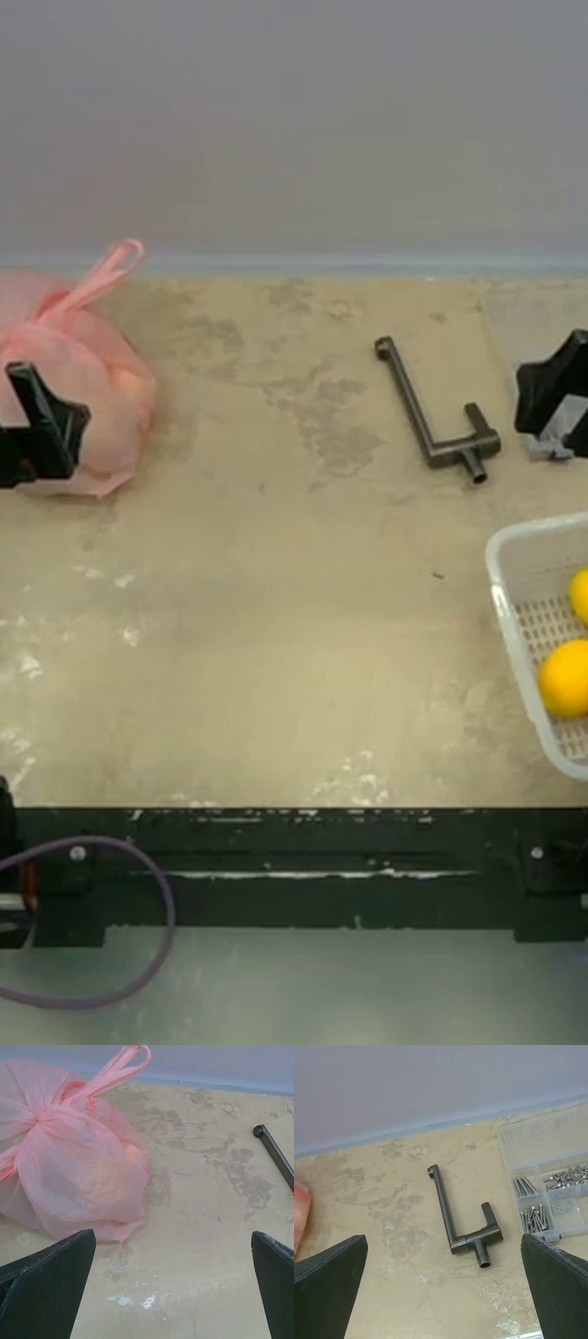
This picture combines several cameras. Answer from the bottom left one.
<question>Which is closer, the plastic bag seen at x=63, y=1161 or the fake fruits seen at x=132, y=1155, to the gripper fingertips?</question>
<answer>plastic bag</answer>
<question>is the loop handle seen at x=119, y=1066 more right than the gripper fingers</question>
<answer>No.</answer>
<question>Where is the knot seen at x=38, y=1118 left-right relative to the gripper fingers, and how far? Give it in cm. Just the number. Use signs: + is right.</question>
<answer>-18.1</answer>
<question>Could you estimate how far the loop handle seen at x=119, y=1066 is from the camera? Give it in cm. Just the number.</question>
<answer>37.5</answer>
